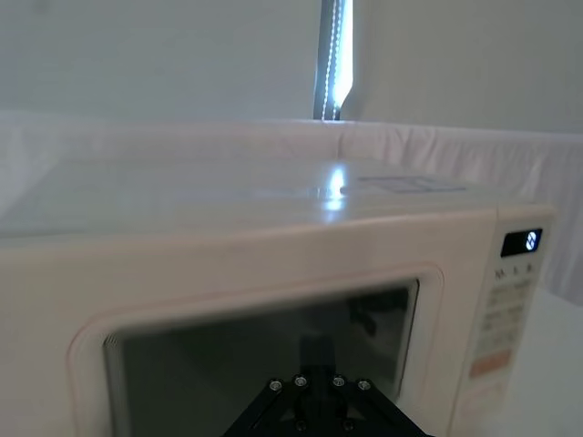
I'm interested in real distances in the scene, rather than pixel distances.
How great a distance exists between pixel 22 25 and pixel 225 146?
0.41m

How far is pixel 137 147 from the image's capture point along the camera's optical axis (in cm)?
46.9

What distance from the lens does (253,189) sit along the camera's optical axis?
1.020 feet

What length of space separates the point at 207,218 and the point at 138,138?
0.998ft

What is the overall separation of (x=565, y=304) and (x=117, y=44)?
96.2cm

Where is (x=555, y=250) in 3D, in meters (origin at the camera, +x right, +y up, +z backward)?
(0.667, -0.083, -0.916)

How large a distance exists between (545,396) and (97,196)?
1.758 feet

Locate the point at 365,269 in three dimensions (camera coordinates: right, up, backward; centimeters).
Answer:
(4.9, -3.6, -25.1)

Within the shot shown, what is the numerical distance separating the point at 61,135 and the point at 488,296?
0.50 metres

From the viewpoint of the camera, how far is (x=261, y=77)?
0.75m

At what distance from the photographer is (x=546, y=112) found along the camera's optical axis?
3.244 ft

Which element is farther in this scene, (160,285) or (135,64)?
(135,64)

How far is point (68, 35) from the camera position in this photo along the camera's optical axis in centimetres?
61.5

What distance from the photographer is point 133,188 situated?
0.29 metres

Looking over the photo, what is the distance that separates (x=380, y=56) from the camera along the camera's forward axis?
80.6cm

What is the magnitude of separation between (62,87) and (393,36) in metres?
0.68

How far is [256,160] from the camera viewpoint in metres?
0.50

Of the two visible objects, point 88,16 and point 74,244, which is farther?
point 88,16

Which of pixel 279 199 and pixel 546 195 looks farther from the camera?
pixel 546 195

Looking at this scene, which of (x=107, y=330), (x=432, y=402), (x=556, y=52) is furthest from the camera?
(x=556, y=52)

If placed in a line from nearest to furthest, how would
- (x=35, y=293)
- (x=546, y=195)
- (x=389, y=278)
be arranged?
(x=35, y=293) → (x=389, y=278) → (x=546, y=195)

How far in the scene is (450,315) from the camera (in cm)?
30.9

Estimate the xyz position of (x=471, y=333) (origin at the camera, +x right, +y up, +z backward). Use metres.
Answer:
(0.162, -0.106, -0.329)
